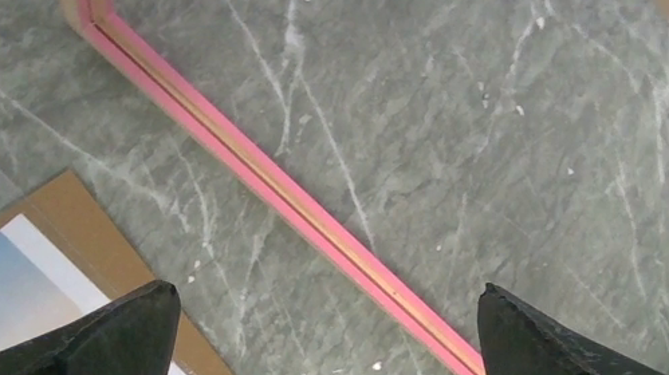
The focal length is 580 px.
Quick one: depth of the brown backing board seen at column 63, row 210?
The z-distance from the camera to the brown backing board seen at column 63, row 210 is 0.347m.

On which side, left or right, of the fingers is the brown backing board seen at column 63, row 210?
To line up with the brown backing board seen at column 63, row 210, the gripper must shift left.

